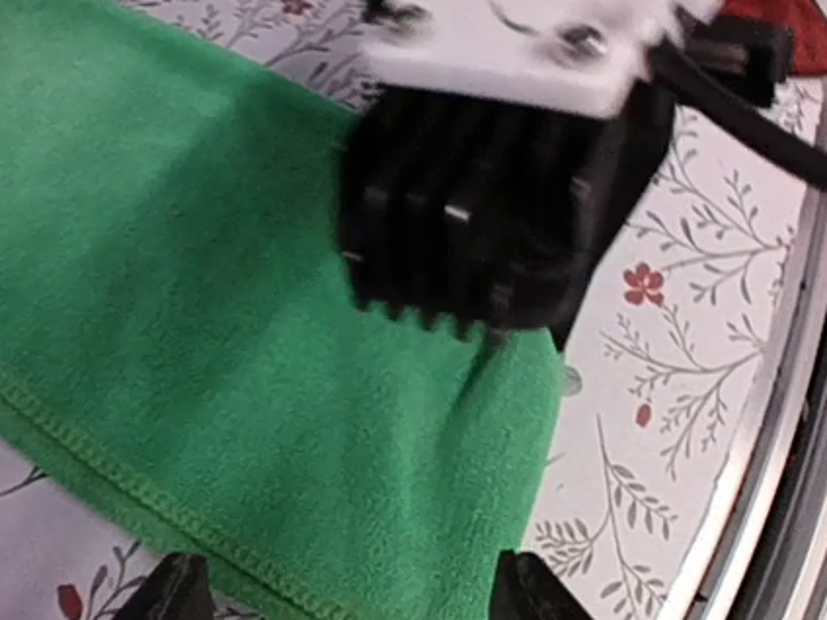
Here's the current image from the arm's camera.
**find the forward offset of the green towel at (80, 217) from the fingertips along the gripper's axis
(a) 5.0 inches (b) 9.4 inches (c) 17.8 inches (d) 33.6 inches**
a

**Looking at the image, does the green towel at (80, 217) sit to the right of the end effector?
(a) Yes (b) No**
b

